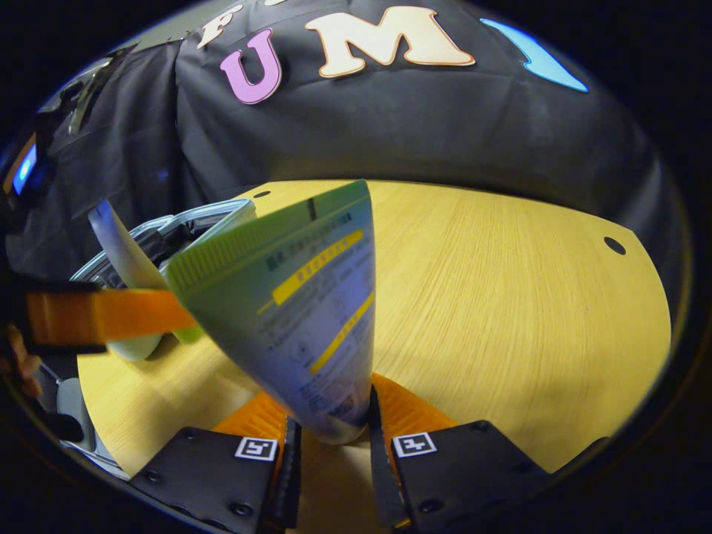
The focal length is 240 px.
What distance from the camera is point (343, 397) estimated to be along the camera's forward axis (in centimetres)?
8.2

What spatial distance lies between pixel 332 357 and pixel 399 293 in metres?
0.171

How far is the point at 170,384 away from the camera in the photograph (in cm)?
15.9

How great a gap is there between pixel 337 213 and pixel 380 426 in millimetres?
102

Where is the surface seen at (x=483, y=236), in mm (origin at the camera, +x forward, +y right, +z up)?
(305, 184, 51)

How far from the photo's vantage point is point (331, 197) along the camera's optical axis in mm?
64

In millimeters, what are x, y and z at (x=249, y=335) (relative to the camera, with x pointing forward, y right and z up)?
(50, -25, -18)

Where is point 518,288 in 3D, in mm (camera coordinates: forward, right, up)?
(211, 175, -24)

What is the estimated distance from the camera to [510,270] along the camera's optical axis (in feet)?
0.778

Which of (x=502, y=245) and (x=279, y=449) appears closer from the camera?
(x=279, y=449)

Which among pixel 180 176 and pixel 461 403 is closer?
pixel 461 403

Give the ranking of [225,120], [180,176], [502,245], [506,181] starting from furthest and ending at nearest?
1. [180,176]
2. [225,120]
3. [506,181]
4. [502,245]

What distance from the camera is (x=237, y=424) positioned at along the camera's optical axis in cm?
7.5

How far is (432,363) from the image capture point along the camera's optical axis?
163 mm

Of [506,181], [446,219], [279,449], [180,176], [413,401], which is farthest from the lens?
[180,176]

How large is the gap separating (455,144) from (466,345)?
471 mm

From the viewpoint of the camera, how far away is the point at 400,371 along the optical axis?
0.162 m

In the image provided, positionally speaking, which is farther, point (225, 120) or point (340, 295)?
point (225, 120)

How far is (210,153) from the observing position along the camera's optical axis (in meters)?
0.708

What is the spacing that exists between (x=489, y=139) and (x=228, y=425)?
60.2 cm

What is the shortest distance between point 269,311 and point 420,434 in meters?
0.082

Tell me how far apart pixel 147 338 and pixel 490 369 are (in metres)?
0.346

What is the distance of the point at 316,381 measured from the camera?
0.226 feet
